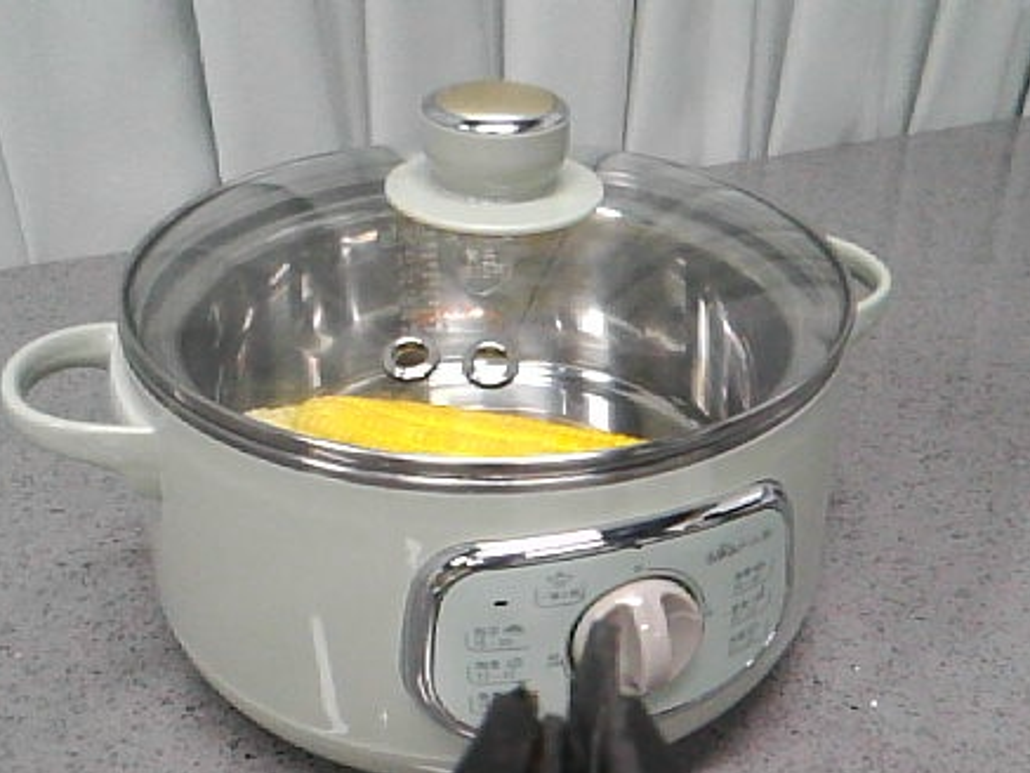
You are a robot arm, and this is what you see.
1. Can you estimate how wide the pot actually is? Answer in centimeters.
around 24.5cm
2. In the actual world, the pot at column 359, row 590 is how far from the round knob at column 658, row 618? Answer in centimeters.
around 8.1cm
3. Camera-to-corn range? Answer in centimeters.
around 39.0cm
